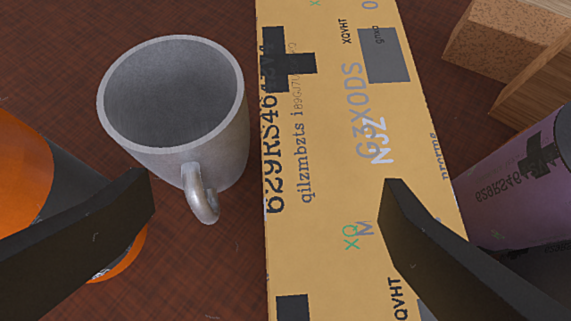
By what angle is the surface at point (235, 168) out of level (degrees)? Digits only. 84
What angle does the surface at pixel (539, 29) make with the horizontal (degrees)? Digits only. 0
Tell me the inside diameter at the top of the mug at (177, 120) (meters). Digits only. 0.07
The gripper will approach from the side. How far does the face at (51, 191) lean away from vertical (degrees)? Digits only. 1
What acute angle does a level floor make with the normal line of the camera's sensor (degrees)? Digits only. 66
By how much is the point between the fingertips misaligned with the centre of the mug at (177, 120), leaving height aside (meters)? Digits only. 0.09
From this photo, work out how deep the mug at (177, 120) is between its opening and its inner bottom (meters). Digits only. 0.09
